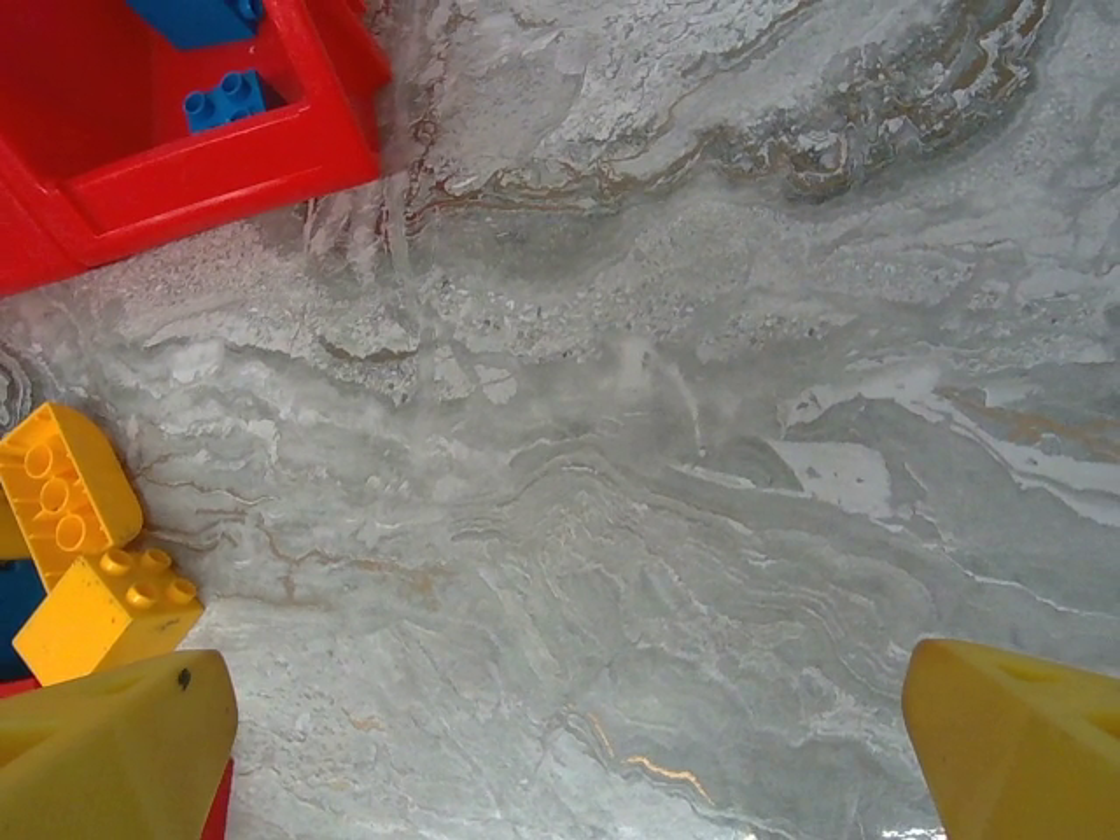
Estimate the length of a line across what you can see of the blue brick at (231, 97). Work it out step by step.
Real span ~ 3.2 cm
Edges: (185, 112), (264, 87)
Span in pixels = sqrt((264 - 185)**2 + (112 - 87)**2) = 83 px
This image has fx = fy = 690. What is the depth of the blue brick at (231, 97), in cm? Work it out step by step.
Depth = focal length * real span / span in pixels = 690 * 3.2 / 83 = 26.6 cm
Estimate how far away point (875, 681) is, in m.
0.187
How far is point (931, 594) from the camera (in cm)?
18.7
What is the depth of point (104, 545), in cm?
23.5
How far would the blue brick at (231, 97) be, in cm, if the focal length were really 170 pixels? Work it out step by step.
Depth = focal length * real span / span in pixels = 170 * 3.2 / 83 = 6.6 cm
